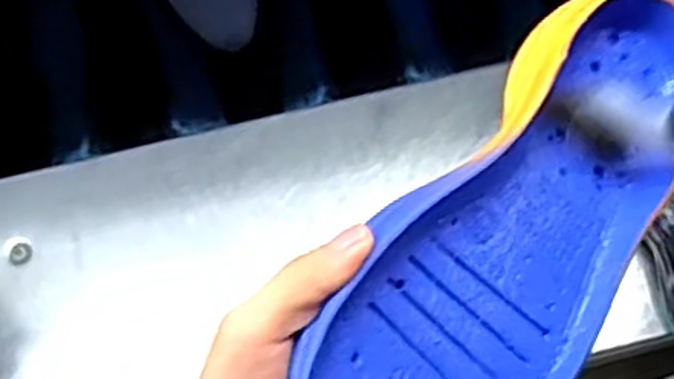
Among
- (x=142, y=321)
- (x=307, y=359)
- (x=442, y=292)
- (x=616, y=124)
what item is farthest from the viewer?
(x=142, y=321)

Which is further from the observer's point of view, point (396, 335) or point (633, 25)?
point (633, 25)

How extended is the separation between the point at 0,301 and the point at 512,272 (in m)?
0.446

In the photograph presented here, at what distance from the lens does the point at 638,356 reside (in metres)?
0.635

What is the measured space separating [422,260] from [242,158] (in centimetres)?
37.2

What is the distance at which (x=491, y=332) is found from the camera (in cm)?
31.7

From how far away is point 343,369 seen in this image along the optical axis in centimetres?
29.0

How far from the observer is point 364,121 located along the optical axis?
663mm

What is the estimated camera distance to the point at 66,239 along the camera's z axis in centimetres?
66.1

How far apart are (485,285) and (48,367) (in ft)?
1.382

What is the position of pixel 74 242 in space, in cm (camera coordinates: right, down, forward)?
(-18.1, 3.9, 66.0)

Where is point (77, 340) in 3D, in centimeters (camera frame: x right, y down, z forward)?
(-17.8, 10.7, 64.8)

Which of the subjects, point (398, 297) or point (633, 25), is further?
point (633, 25)

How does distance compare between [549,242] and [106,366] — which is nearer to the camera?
[549,242]

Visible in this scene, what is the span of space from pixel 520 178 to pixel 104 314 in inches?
15.71

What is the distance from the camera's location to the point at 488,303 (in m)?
0.320

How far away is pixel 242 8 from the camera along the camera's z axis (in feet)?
2.451

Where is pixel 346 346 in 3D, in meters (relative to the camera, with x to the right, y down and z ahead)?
(0.003, 0.052, 0.293)

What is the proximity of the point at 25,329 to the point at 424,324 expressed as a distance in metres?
0.424

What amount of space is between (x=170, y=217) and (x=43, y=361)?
0.131 metres

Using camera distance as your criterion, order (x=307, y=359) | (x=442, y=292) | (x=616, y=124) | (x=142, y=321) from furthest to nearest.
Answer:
(x=142, y=321)
(x=616, y=124)
(x=442, y=292)
(x=307, y=359)

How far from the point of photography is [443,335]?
0.310 meters

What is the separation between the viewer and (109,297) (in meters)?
0.647
